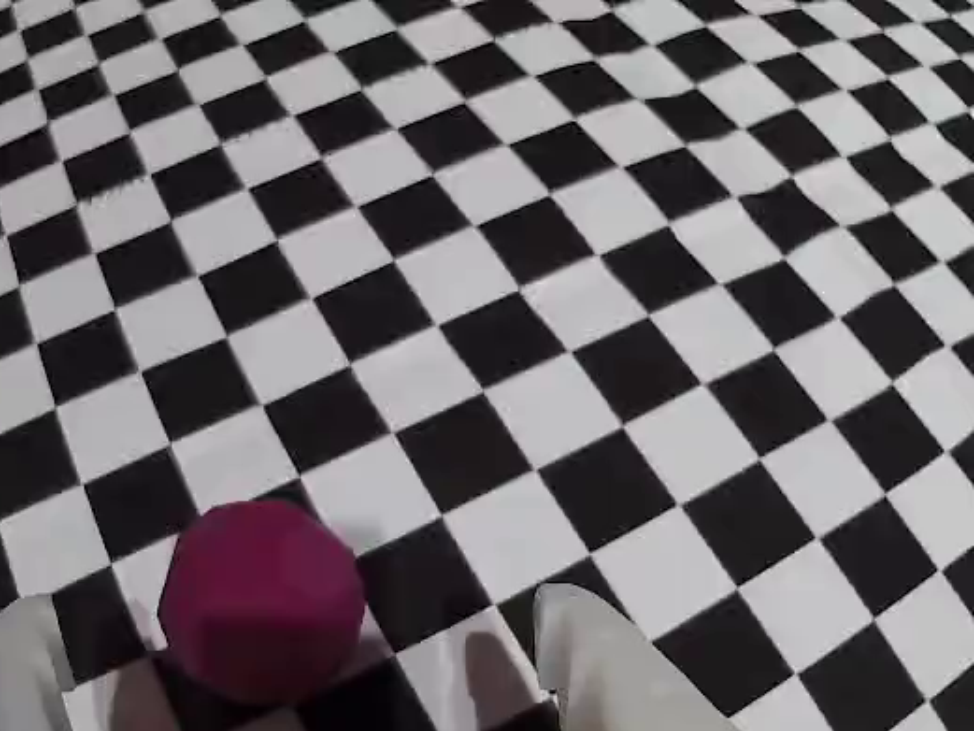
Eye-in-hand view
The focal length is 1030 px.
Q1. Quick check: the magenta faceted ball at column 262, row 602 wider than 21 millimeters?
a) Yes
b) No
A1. a

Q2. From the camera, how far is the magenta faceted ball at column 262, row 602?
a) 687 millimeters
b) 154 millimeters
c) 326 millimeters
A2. b

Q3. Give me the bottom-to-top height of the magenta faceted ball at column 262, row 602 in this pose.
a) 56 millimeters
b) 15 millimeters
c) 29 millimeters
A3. c

